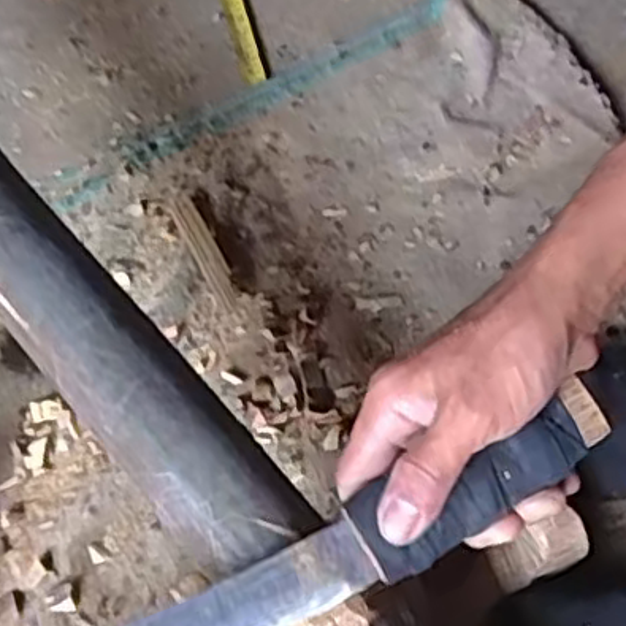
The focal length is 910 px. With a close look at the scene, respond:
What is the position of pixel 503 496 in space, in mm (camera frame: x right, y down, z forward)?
(87, 83, 416)

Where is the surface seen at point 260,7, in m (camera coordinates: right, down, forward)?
(-0.051, -0.301, 0.886)

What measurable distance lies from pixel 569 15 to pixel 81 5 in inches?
18.59

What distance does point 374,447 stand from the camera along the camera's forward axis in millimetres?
431

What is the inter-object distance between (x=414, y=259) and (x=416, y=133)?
13.6 centimetres

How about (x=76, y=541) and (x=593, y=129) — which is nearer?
(x=76, y=541)

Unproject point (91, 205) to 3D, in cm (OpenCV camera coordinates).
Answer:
(-17.7, -8.7, 74.2)

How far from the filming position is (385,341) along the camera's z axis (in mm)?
642

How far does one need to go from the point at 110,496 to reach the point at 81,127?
1.175 feet

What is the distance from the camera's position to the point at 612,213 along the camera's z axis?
0.40 m

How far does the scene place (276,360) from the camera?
25.07 inches

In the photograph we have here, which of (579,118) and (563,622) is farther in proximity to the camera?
(579,118)

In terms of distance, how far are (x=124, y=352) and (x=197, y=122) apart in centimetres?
34.3

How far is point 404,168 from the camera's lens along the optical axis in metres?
0.73

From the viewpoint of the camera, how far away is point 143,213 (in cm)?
73.2

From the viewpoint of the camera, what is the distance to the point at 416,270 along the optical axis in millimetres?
669

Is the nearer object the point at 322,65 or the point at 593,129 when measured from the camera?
the point at 593,129

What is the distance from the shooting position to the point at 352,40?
824 mm

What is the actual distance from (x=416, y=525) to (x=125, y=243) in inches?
15.54

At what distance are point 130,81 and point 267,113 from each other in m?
0.15

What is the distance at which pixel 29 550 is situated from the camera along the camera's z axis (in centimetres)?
58.3

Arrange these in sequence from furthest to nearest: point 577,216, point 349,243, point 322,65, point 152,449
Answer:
point 322,65 > point 349,243 > point 152,449 > point 577,216

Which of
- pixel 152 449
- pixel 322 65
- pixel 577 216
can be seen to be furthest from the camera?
pixel 322 65
